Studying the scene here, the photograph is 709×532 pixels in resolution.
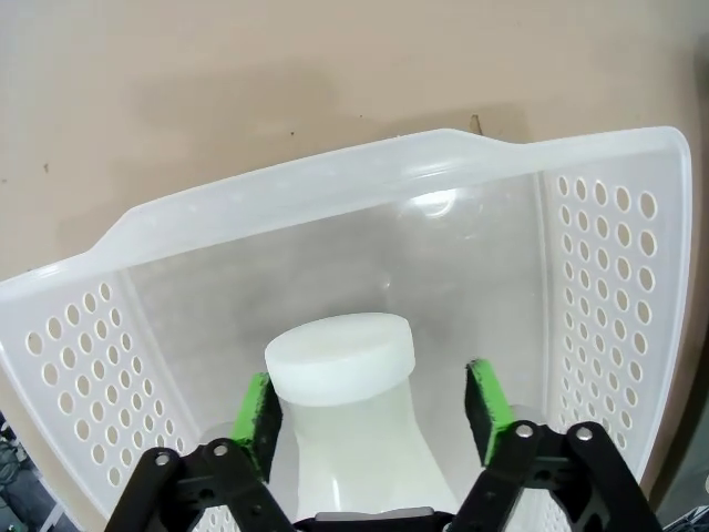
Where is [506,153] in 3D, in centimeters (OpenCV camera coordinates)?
(3.2, -2.5, 7.8)

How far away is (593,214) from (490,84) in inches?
2.57

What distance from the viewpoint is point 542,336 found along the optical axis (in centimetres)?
17.7

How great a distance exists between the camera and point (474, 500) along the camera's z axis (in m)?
0.08

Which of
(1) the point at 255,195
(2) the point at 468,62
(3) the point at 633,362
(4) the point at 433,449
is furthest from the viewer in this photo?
(4) the point at 433,449

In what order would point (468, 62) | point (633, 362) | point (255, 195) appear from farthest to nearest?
1. point (468, 62)
2. point (633, 362)
3. point (255, 195)

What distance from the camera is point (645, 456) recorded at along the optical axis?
0.374ft

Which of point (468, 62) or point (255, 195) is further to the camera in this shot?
point (468, 62)

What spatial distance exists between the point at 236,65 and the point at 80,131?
0.251 ft

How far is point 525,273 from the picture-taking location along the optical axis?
0.547 feet

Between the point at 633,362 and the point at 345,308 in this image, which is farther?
the point at 345,308

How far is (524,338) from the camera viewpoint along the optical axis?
0.18 m

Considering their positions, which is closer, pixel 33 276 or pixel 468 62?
pixel 33 276

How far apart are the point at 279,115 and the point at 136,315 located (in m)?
0.11

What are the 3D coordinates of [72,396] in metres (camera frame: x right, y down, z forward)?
(-0.099, 0.044, 0.112)

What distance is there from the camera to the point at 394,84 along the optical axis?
0.468 feet

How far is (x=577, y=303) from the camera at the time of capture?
0.492 ft

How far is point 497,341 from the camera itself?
177 mm

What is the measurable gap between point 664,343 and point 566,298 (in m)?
0.06

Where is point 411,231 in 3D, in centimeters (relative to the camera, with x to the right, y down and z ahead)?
(2.3, -1.6, 15.9)

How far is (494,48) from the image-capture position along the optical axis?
13.9 cm

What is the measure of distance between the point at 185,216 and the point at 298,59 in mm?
92
